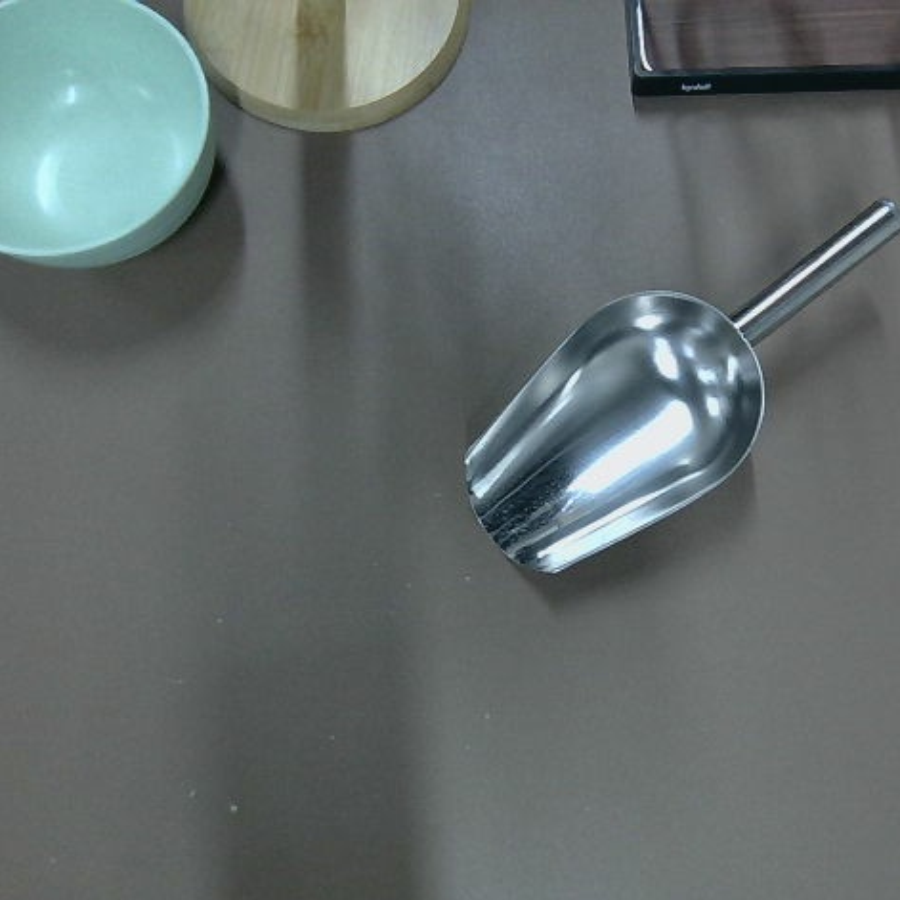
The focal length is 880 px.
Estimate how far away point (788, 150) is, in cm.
47.5
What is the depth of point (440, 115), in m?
0.468
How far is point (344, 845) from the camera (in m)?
0.393
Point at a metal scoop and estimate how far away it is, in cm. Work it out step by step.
Location: (618, 430)
Edges: (642, 293), (746, 456)
Span in the image = √((746 - 642)² + (456 - 293)²) = 193 px
True span ≈ 8.9 cm
Depth = focal length · true span / span in the image = 880 · 8.9 / 193 = 40.6 cm
